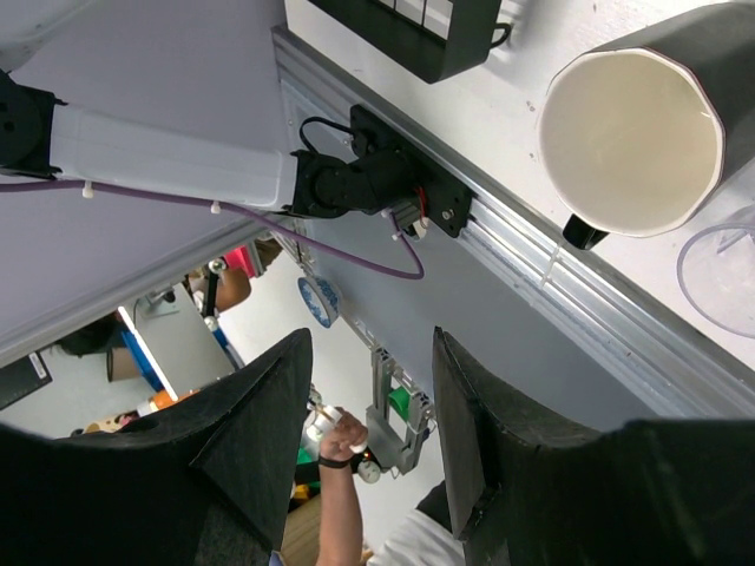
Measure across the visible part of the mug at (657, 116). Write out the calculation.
Actual size ~ 7.8 cm
Endpoints: (633, 33), (687, 219)
Apparent size = sqrt((687 - 633)**2 + (219 - 33)**2) = 194 px
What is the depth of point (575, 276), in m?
0.407
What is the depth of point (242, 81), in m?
0.659
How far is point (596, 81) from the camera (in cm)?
20.3
